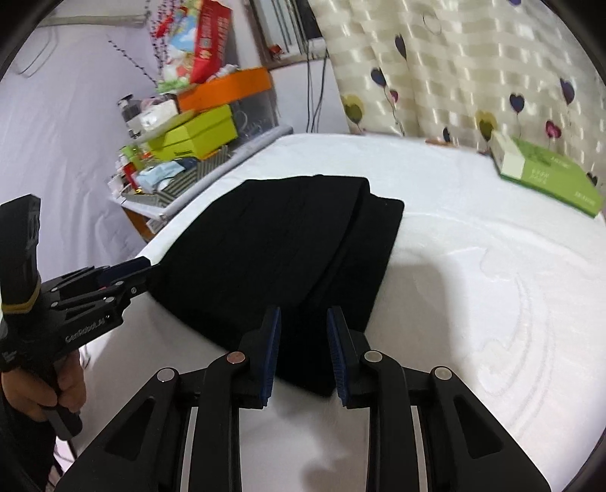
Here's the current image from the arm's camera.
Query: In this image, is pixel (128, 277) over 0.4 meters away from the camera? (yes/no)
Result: No.
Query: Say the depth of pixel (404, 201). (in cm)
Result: The range from the camera to pixel (404, 201) is 25.2 centimeters.
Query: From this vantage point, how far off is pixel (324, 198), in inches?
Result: Pixel (324, 198) has a depth from the camera of 7.8 inches.
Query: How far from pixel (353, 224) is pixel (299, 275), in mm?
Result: In the real scene, pixel (299, 275) and pixel (353, 224) are separated by 69 millimeters, point to point.
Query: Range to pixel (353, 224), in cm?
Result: From where the picture was taken, pixel (353, 224) is about 19.4 centimeters away.
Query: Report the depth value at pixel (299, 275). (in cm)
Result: The depth of pixel (299, 275) is 16.0 centimeters.
